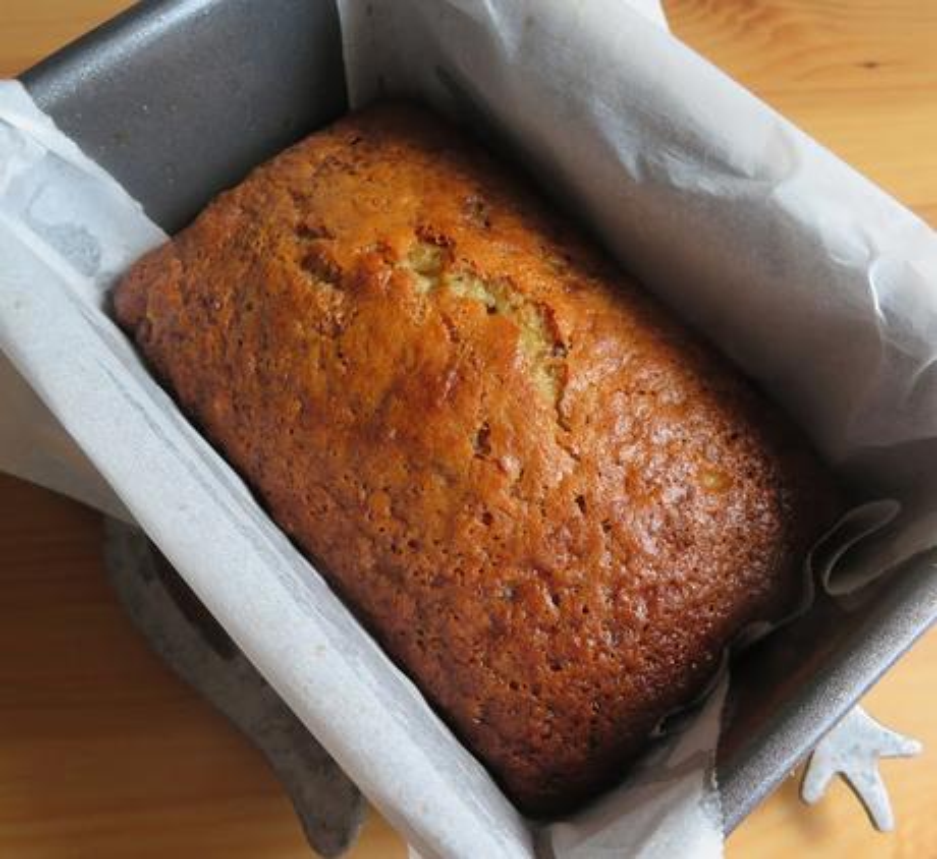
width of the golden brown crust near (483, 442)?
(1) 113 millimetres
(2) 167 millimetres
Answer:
1
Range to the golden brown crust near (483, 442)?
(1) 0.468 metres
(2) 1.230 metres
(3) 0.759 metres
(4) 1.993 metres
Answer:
1
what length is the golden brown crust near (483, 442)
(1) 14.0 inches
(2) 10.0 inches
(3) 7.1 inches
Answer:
3
